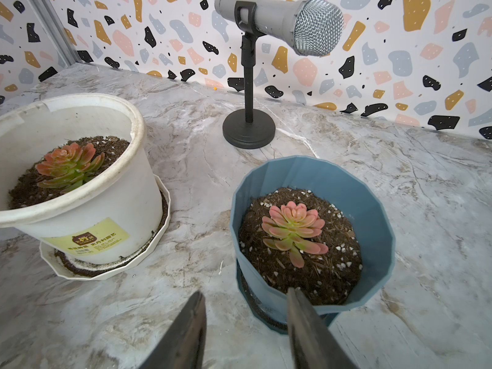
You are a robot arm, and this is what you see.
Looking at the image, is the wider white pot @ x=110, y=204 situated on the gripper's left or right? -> left
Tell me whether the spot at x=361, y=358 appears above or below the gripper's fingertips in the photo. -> below
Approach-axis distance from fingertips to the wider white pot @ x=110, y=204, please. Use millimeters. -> 108mm
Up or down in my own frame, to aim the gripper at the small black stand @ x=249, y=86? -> up
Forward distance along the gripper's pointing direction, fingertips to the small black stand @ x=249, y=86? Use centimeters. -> 33.3cm
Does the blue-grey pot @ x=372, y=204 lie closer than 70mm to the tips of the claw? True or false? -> false
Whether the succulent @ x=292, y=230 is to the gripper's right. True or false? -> true
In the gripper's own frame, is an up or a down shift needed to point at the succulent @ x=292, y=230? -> down
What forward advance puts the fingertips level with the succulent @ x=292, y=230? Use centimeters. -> 9.7cm
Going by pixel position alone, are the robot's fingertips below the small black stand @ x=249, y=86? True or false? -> true
